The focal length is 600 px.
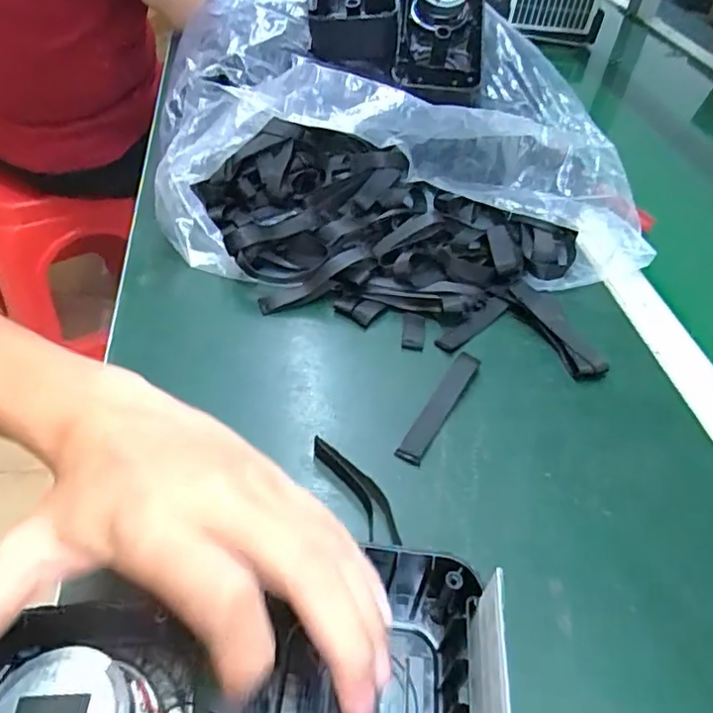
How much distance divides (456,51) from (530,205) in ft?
0.89

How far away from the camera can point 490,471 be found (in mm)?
371

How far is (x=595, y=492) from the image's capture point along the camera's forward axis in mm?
361

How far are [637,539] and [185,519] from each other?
10.16 inches

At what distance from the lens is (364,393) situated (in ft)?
1.33

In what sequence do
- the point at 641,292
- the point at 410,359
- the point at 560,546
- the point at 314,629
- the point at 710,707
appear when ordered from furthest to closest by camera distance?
1. the point at 641,292
2. the point at 410,359
3. the point at 560,546
4. the point at 710,707
5. the point at 314,629

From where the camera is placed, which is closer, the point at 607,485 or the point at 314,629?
the point at 314,629

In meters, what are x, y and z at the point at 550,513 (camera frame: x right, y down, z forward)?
(0.113, 0.091, 0.352)

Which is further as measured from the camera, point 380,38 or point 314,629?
point 380,38

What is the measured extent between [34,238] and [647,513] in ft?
3.48

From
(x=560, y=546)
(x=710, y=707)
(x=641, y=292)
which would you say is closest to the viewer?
(x=710, y=707)

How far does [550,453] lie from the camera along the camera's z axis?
0.38 metres

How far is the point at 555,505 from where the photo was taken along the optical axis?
355 mm

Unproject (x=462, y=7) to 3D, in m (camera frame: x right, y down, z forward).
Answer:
(0.123, -0.401, 0.657)

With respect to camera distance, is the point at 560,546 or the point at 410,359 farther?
the point at 410,359

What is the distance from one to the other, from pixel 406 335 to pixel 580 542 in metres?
0.18

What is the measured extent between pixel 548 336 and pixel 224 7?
540mm

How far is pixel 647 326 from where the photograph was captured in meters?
0.48

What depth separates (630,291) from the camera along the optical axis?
49.6cm

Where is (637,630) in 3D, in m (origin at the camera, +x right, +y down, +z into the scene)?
(0.143, 0.138, 0.309)

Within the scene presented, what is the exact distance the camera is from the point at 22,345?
0.989ft

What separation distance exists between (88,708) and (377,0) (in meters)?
0.68

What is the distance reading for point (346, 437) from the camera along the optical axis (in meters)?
0.38
